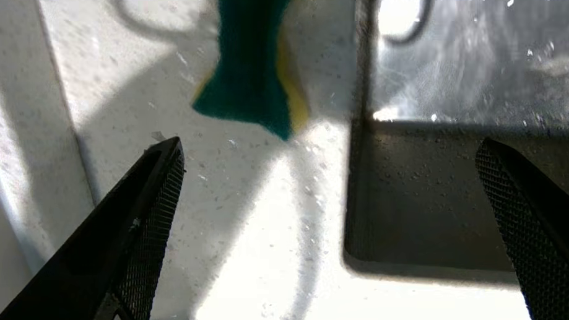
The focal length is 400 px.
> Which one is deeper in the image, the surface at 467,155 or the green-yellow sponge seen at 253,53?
surface at 467,155
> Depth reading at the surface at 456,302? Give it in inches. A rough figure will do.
10
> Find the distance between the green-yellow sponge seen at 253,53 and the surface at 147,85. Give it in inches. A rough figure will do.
3
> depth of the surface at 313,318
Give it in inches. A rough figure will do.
11
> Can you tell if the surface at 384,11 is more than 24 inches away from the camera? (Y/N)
N
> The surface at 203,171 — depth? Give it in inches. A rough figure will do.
9
